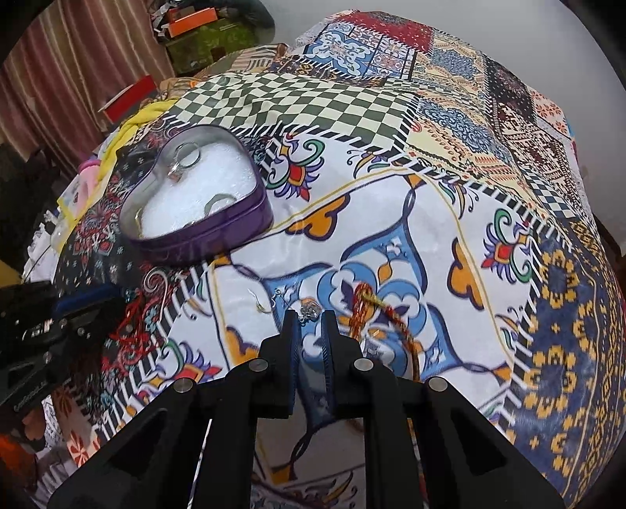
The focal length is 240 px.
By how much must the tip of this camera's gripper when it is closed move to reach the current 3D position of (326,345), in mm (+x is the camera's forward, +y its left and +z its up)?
(-34, -8, 1)

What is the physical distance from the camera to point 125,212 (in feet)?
0.410

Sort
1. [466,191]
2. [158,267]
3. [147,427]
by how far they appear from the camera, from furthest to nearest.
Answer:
[158,267] > [466,191] > [147,427]

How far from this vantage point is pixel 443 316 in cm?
11.1

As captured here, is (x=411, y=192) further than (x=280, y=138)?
No

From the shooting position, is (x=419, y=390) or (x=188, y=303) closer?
(x=419, y=390)

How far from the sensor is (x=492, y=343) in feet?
0.324

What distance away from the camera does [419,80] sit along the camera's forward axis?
32.4 cm

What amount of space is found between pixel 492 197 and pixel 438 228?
0.050m

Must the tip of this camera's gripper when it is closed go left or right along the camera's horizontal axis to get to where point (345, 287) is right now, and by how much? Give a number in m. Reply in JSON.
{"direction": "right", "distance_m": 0.020}

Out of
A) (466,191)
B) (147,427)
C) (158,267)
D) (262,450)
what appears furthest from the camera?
(158,267)

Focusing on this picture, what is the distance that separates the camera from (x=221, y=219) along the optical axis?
0.391ft

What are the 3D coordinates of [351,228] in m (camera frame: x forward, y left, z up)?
(0.129, -0.025, 0.016)

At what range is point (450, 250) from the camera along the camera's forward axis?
4.53 inches

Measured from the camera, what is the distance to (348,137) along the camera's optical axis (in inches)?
5.61

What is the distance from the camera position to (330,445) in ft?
0.305

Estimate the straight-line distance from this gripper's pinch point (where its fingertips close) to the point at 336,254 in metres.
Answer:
0.042

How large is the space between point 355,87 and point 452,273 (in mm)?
181

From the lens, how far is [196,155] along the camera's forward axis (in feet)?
0.489

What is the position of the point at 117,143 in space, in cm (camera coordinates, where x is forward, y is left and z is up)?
(31.7, 35.6, 21.9)

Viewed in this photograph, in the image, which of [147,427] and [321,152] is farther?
[321,152]

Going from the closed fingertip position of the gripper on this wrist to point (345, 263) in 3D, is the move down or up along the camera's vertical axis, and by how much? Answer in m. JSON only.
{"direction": "up", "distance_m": 0.034}

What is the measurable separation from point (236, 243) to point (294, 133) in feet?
0.276

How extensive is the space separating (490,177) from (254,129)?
0.186 m

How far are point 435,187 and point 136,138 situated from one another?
1.070ft

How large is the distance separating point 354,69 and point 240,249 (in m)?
0.427

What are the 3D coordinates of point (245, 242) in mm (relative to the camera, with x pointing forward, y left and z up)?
(144, 36, 10)
